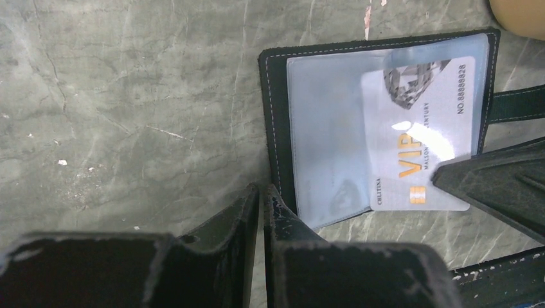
<question>Is the card at pixel [417, 95] to the gripper's left or to its right?</question>
<answer>right</answer>
<question>Depth of the card at pixel [417, 95] from the viewer?</question>
<answer>about 15.6 centimetres</answer>
